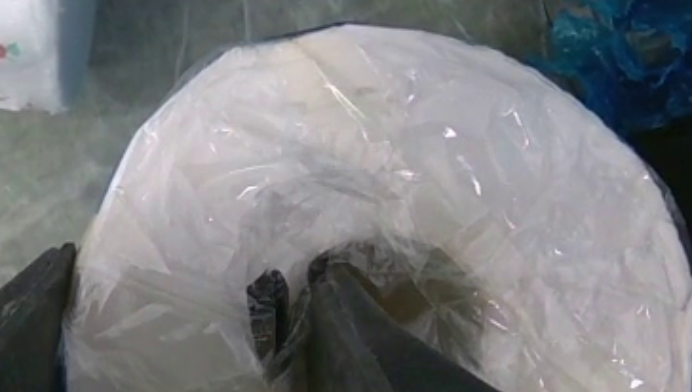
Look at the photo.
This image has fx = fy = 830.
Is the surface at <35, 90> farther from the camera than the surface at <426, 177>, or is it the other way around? the surface at <35, 90>
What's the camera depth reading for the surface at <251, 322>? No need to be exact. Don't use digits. thirteen centimetres
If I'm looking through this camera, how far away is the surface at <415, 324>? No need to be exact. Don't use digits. fourteen centimetres
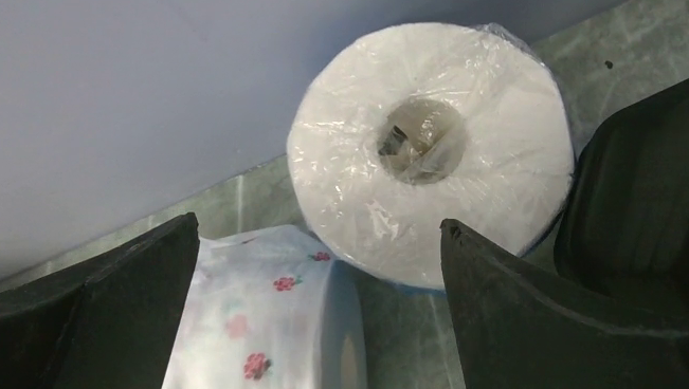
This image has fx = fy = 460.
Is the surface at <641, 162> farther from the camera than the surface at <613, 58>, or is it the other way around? the surface at <613, 58>
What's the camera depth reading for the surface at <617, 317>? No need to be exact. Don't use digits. seven centimetres
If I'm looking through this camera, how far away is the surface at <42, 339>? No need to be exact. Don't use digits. seven centimetres
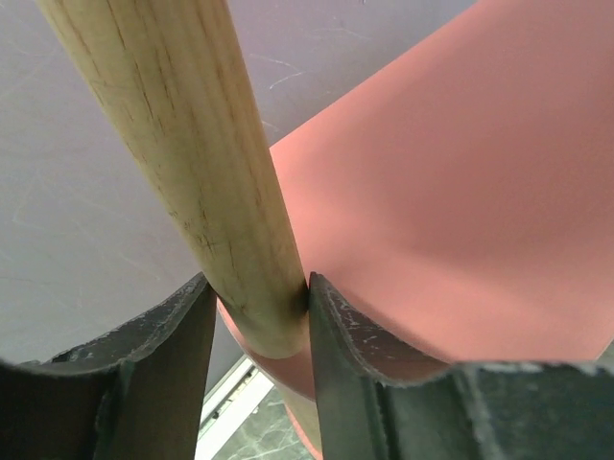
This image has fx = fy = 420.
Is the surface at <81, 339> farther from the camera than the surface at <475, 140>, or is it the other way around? the surface at <81, 339>
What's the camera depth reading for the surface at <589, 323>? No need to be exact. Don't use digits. fifteen centimetres
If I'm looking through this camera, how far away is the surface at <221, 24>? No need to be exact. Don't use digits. seven centimetres
